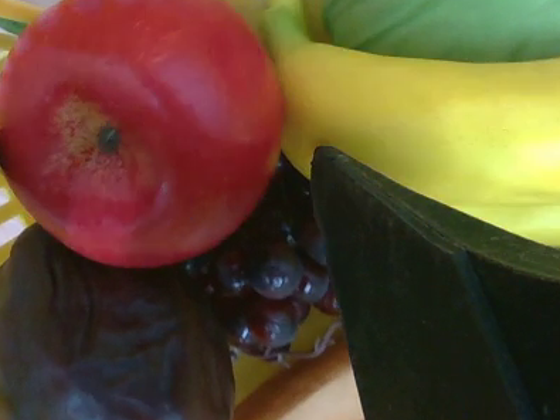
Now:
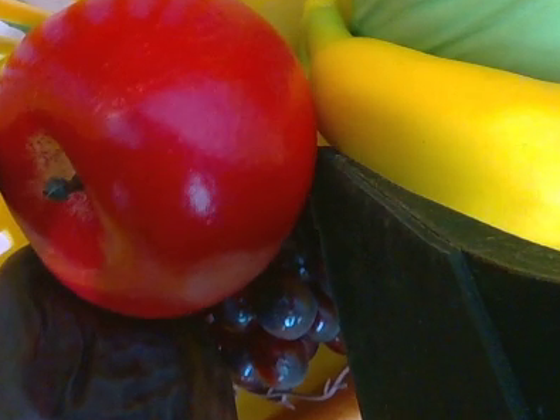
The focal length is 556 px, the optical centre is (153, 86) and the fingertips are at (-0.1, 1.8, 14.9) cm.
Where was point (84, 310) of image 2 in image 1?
[92, 270]
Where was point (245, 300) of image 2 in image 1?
[238, 266]
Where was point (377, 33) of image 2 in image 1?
[340, 18]
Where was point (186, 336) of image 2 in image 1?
[180, 293]
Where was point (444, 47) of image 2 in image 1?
[392, 29]
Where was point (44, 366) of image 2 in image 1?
[57, 321]
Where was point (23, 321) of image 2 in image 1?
[37, 286]
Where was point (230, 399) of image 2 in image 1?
[225, 353]
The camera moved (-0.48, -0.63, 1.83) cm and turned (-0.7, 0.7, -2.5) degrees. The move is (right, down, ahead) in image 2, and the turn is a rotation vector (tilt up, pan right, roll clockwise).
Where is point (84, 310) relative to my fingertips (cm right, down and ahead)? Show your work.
Same point in image 1: (92, 270)
Lens distortion: small
Corrected for the turn = (92, 270) rotated by (0.7, -0.7, 2.5) degrees = (78, 260)
Disparity in y = 260 - 310 = -50 px
Pixels from centre = 260 - 86 = 174 px
Depth = (focal length · move down - pixels from centre · move ahead) / disparity = (556 · (-0.63) - 174 · 1.83) / (-50) = (-350.28 - 318.42) / (-50) = -668.7 / (-50) = 13.4 cm
Right of the camera = (x - centre x) · depth / focal length = (84 - 153) · 13.4 / 556 = -1.7 cm
Down from the camera = (y - centre y) · depth / focal length = (310 - 86) · 13.4 / 556 = 5.4 cm
From the fingertips = (right, down, depth) - fingertips = (-1.7, 5.4, 13.4) - (-0.1, 1.8, 14.9) = (-1.6, 3.6, -1.5) cm
Between the fingers? maybe
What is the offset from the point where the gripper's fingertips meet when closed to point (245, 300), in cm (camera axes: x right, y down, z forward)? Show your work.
Same point in image 1: (238, 266)
Lens distortion: small
Corrected for the turn = (238, 266) rotated by (0.7, -0.7, 2.5) degrees = (223, 262)
Disparity in y = 262 - 300 = -38 px
Pixels from centre = 262 - 86 = 176 px
Depth = (focal length · move down - pixels from centre · move ahead) / disparity = (556 · (-0.63) - 176 · 1.83) / (-38) = (-350.28 - 322.08) / (-38) = -672.36 / (-38) = 17.7 cm
Right of the camera = (x - centre x) · depth / focal length = (245 - 153) · 17.7 / 556 = 2.9 cm
Down from the camera = (y - centre y) · depth / focal length = (300 - 86) · 17.7 / 556 = 6.8 cm
From the fingertips = (right, down, depth) - fingertips = (2.9, 6.8, 17.7) - (-0.1, 1.8, 14.9) = (3.0, 5.0, 2.8) cm
Between the fingers? no
